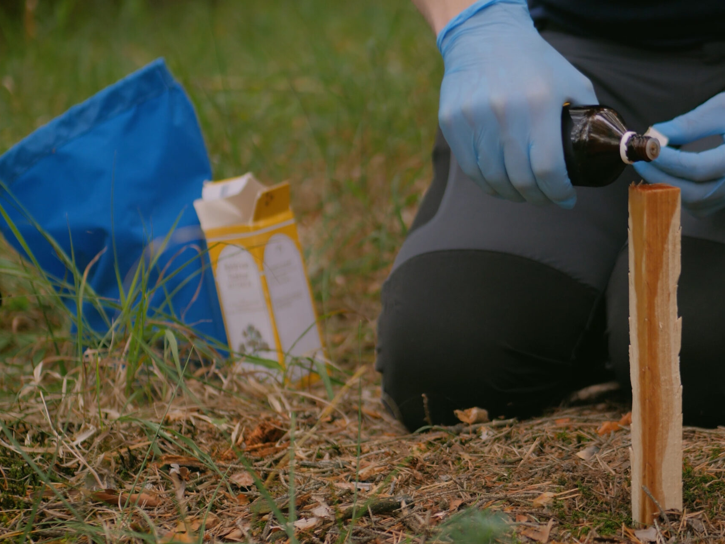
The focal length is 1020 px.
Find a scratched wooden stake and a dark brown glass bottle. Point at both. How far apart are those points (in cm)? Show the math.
Scratched wooden stake: pixel (655, 350), depth ≈ 77.2 cm
Dark brown glass bottle: pixel (600, 145), depth ≈ 84.6 cm
Gap across the image ≈ 16.8 cm
Depth gap = 84.6 − 77.2 = 7.4 cm
Total distance = √(gap across the image² + depth gap²) = √(16.8² + 7.4²) = 18.4 cm
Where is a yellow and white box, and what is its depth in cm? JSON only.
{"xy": [260, 273], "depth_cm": 109.3}
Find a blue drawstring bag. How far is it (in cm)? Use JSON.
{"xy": [112, 205], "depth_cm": 106.5}
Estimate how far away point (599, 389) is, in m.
1.07
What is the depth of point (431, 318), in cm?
101.6
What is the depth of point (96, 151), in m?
1.12
